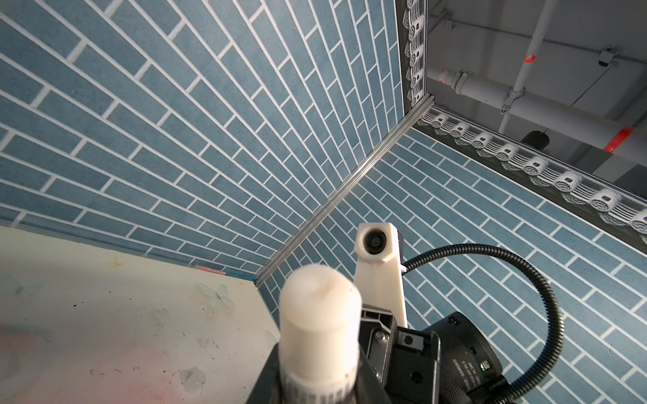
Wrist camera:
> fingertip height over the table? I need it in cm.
approx. 33.6 cm
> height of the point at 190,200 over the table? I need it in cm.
approx. 15.5 cm
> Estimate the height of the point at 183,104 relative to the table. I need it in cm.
approx. 31.6 cm
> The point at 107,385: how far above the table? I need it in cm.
approx. 0.0 cm
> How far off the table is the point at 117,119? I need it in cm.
approx. 22.6 cm
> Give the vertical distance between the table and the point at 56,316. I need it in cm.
approx. 0.0 cm
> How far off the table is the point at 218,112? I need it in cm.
approx. 35.1 cm
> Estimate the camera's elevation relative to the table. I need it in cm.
approx. 37.9 cm
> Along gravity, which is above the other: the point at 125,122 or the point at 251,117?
the point at 251,117
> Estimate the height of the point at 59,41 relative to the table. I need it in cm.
approx. 27.3 cm
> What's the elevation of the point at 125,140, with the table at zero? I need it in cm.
approx. 20.2 cm
